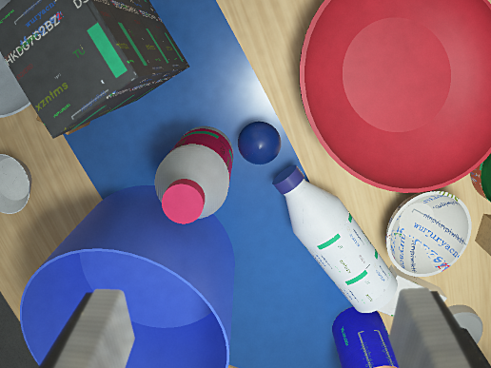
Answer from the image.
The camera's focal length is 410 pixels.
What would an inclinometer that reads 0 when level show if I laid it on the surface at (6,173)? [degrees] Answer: 0°
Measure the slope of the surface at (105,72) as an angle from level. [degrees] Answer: 0°
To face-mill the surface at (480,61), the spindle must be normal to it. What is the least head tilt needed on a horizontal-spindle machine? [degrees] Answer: 49°
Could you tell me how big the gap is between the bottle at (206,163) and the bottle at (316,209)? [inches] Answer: 1.7 inches
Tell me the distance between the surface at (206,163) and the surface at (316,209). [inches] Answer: 5.2 inches
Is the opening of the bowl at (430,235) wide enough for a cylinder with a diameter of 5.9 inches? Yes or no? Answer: no
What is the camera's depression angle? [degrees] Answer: 72°
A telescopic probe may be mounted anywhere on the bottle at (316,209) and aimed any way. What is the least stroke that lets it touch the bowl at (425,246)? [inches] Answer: 0.4 inches
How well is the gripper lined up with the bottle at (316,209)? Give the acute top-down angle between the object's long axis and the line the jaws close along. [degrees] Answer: 52°
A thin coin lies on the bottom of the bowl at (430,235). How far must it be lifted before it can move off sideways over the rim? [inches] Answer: 1.7 inches
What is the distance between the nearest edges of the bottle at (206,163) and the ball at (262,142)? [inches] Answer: 0.3 inches
